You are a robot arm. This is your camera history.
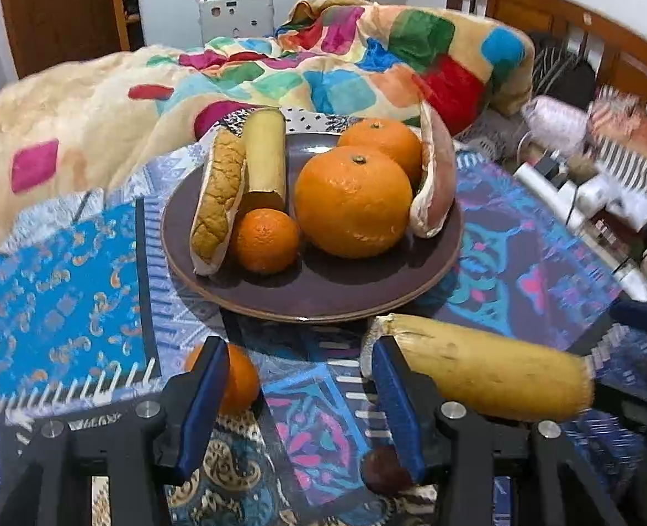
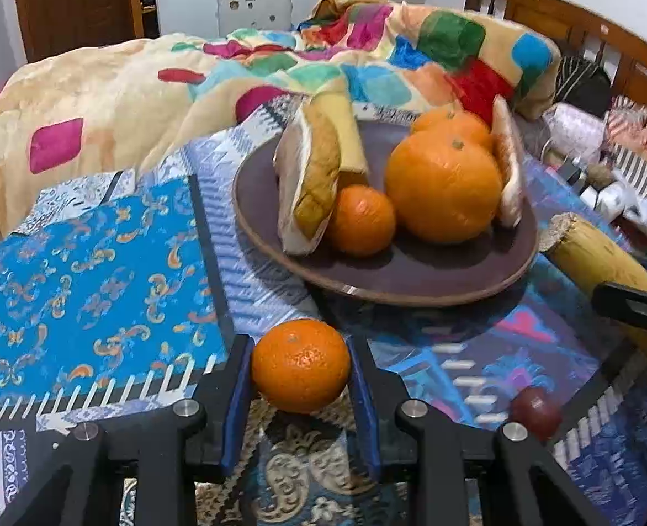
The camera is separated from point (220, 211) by 8 inches.
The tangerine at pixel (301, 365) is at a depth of 4 inches.
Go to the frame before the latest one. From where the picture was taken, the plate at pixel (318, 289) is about 7 inches away.
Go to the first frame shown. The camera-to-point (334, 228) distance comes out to 7 inches.
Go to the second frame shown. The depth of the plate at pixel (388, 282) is 6 inches.
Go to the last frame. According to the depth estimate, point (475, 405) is 5 inches from the camera.
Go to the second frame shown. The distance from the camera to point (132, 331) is 6 inches.
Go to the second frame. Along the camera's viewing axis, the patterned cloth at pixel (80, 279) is 6 inches out.
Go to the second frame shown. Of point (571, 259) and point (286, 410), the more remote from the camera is point (571, 259).
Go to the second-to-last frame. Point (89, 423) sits 5 inches from the camera.
